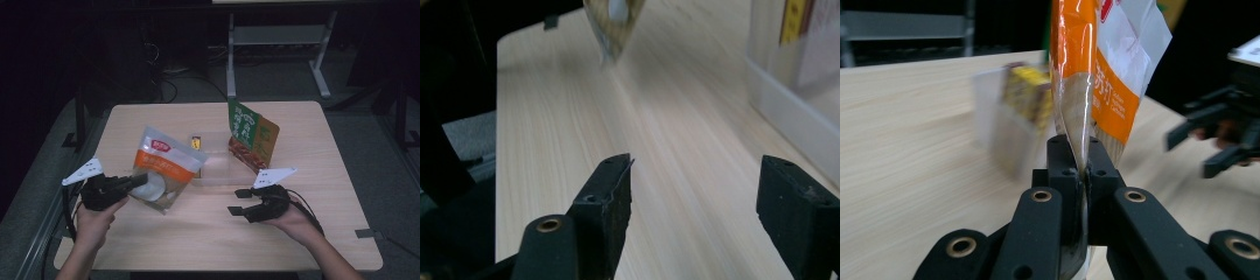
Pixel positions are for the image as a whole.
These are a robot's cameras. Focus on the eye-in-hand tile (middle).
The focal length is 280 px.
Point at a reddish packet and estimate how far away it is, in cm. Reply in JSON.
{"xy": [834, 31], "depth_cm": 19.9}
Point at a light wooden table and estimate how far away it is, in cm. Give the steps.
Location: (678, 122)
Edge pixels: (497, 154), (799, 154)
Size in the image = 799 - 497 = 302 px
Physical size ≈ 26.8 cm
Depth = focal length * physical size / size in the image = 280 * 26.8 / 302 = 24.8 cm
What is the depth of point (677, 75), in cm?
29.3
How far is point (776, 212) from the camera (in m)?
0.089
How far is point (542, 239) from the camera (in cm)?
6.2
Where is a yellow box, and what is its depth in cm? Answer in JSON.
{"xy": [795, 20], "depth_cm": 18.9}
